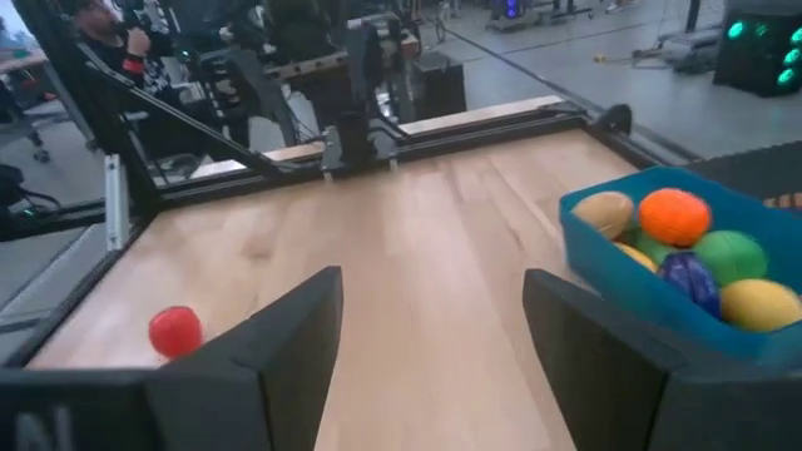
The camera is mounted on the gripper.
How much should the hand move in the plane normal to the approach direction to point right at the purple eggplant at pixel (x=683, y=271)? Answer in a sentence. The sideways and vertical offset from the gripper's axis to the purple eggplant at pixel (x=683, y=271) is 194 mm right and 79 mm down.
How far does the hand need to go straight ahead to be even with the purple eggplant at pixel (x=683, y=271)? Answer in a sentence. Ignoring sideways offset, the purple eggplant at pixel (x=683, y=271) is ahead of the fingertips along the gripper's pointing direction by 166 mm.
